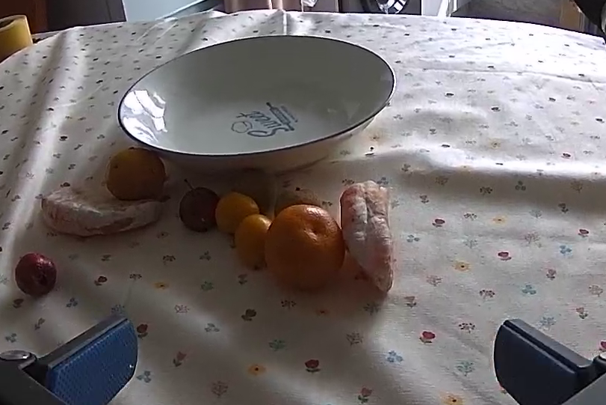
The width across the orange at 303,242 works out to 4 centimetres.
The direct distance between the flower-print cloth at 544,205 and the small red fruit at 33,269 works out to 30 centimetres.
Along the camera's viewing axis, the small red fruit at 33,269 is 28 centimetres out.
